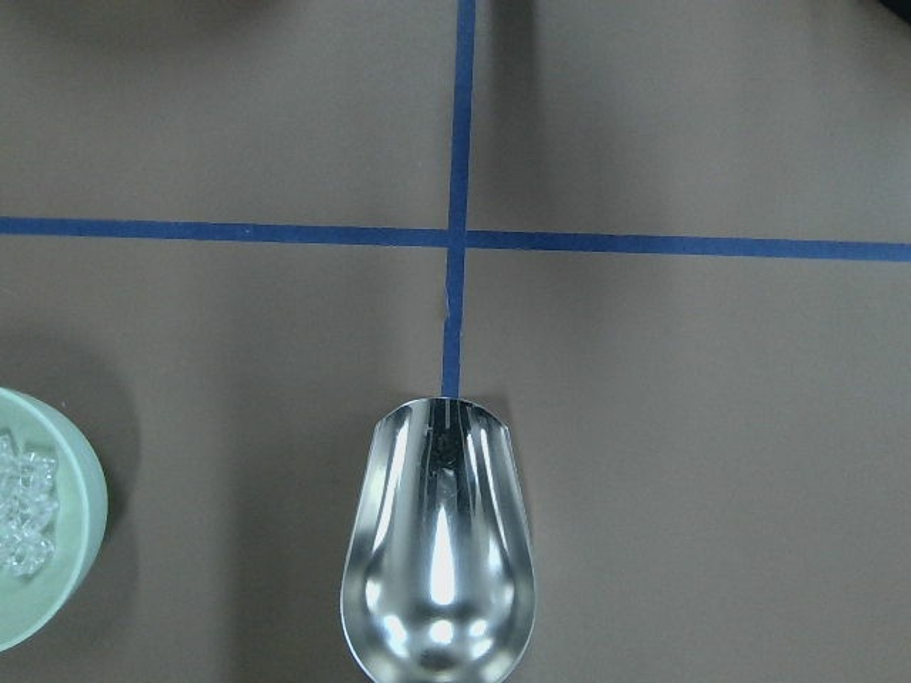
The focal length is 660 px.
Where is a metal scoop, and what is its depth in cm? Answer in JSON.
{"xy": [437, 582], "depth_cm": 34.4}
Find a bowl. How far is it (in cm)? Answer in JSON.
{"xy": [30, 601], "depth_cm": 36.0}
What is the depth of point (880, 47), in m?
0.370
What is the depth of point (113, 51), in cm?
38.0
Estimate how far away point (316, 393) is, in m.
0.375
